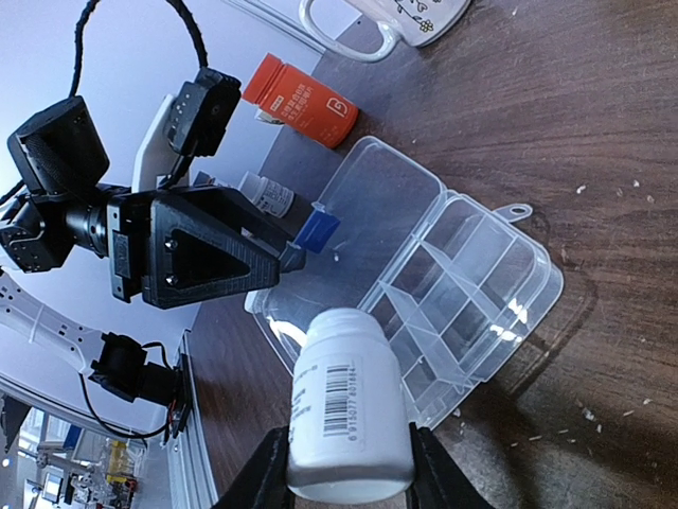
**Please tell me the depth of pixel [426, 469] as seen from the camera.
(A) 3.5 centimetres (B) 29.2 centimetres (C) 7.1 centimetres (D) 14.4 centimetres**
(C)

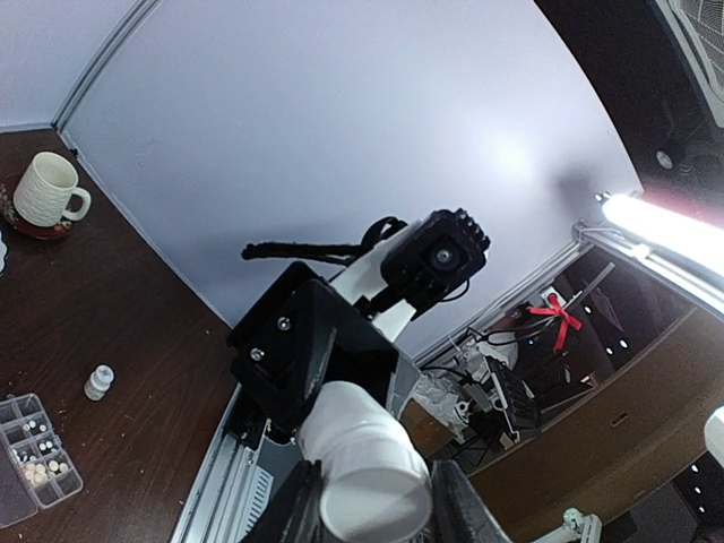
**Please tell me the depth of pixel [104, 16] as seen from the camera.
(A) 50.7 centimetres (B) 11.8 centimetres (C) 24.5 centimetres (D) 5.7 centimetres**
(A)

